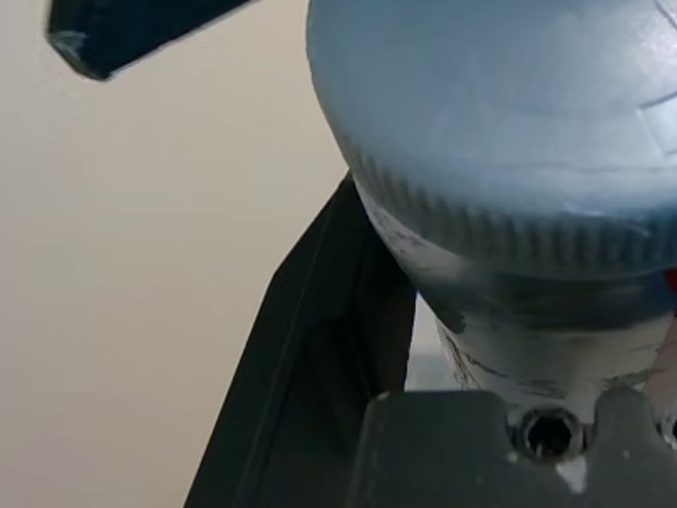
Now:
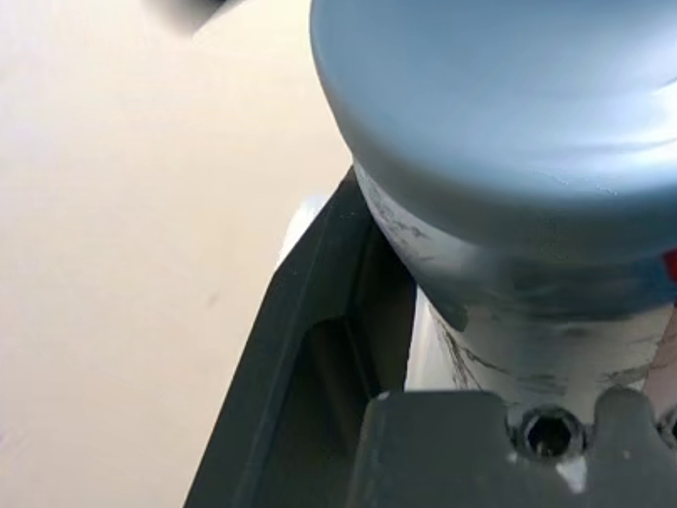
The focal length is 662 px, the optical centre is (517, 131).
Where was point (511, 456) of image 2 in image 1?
on the gripper
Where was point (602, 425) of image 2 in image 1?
on the gripper
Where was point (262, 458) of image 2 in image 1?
on the gripper
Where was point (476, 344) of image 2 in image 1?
on the gripper
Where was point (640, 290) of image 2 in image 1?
on the gripper
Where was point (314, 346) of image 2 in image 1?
on the gripper
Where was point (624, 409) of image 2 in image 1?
on the gripper
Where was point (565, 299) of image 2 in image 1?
on the gripper
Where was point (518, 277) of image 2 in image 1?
on the gripper
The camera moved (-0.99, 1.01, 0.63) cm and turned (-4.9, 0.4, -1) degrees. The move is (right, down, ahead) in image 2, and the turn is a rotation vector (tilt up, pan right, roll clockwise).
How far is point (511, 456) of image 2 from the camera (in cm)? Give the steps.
In image 1: it moves with the camera, so can't triangulate
Depth by eye ≈ 6.1 cm
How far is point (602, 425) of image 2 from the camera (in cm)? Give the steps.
In image 1: it moves with the camera, so can't triangulate
Depth by eye ≈ 6.3 cm
